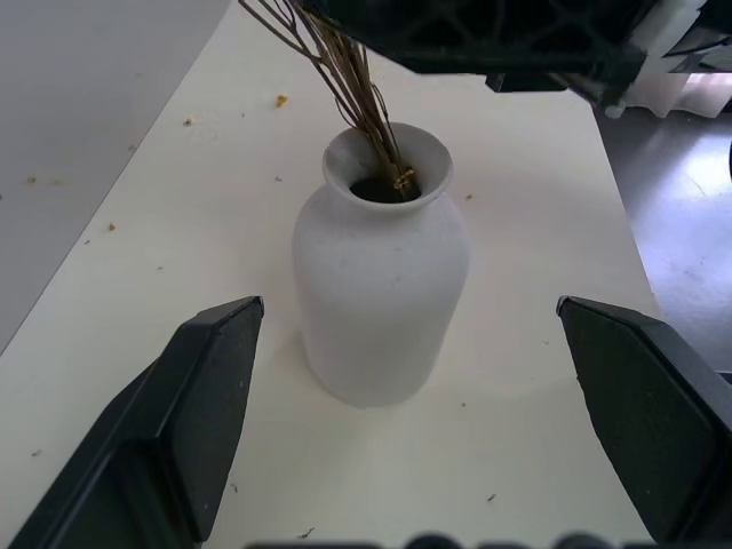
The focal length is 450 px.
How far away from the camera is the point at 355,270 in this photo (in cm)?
16.3

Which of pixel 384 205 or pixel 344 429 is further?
pixel 344 429

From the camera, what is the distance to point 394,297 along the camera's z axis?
0.168 metres

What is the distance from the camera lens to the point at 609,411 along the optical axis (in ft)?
0.274

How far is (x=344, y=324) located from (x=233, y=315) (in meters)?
0.095

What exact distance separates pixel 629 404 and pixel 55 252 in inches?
13.84

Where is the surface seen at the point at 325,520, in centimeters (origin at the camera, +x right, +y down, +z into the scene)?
(-2.0, 11.7, 21.4)

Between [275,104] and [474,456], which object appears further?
[275,104]

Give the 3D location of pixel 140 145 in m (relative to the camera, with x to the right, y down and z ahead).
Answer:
(-0.193, -0.112, 0.378)

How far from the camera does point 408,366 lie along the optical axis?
0.691 feet

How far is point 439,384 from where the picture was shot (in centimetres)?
25.5

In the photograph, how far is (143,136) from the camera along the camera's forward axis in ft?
1.270

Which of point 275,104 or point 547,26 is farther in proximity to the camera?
point 275,104

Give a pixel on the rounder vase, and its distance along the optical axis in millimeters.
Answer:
(380, 286), 165 millimeters

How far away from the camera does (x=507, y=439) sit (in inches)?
9.35

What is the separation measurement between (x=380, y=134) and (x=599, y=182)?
275mm

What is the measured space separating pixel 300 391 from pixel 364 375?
0.190ft

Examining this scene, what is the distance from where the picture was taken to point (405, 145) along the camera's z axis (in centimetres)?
17.1
